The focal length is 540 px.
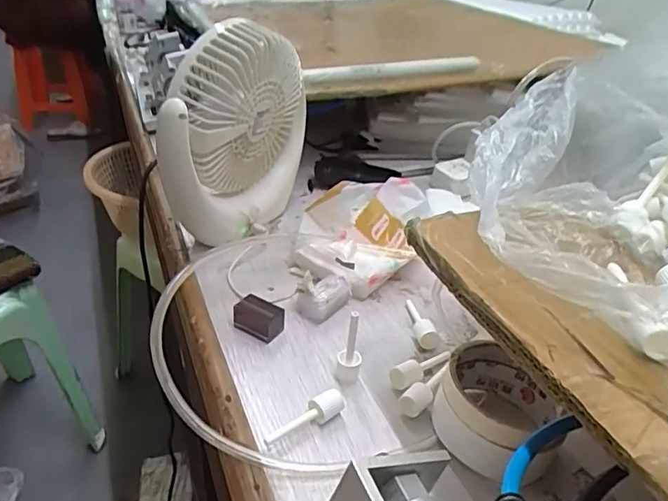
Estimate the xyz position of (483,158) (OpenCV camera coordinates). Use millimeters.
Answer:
(106, -66, 382)

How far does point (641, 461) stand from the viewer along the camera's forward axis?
0.697 feet

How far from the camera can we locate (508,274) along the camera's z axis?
32.0 cm

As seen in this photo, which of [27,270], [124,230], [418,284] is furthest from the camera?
[124,230]

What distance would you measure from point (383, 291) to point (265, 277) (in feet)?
0.392

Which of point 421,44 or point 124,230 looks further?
point 421,44

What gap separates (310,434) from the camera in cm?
38.5

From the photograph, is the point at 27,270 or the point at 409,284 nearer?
the point at 409,284

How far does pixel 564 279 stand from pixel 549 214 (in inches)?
4.07

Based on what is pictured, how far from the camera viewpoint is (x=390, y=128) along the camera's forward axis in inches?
34.27

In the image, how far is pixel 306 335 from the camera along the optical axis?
0.474m

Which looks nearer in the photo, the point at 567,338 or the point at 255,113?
the point at 567,338

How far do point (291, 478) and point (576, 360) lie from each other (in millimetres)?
197

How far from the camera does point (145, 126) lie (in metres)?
0.808

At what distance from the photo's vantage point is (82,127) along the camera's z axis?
2.586m

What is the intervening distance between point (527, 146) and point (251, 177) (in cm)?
29.0

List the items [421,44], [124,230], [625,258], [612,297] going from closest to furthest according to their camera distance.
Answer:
1. [612,297]
2. [625,258]
3. [124,230]
4. [421,44]

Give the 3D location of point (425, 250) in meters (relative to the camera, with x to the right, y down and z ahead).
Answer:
(0.059, 0.000, 0.348)

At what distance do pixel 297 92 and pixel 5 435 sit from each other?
1260 millimetres

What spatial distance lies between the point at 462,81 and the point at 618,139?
0.317m

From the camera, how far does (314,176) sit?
71.2 centimetres

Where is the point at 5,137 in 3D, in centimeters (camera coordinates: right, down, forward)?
(-109.8, -37.9, 180.0)

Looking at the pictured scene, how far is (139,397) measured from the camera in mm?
1274
